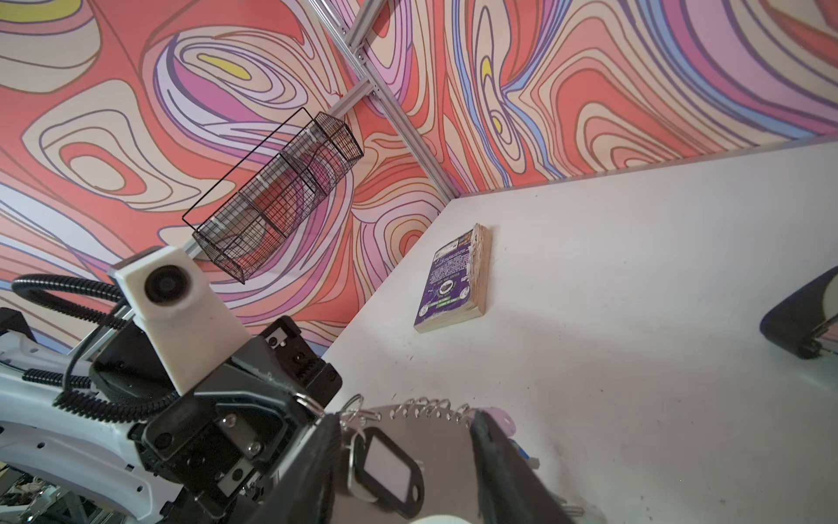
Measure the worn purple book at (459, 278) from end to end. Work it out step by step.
Real size ≈ 19.4 cm
Edge pixels: (446, 325), (475, 224)
Apparent size = √((475 - 446)² + (325 - 224)²) = 105 px
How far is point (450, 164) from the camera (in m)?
0.816
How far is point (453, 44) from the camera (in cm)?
56.3
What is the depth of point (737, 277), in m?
0.265
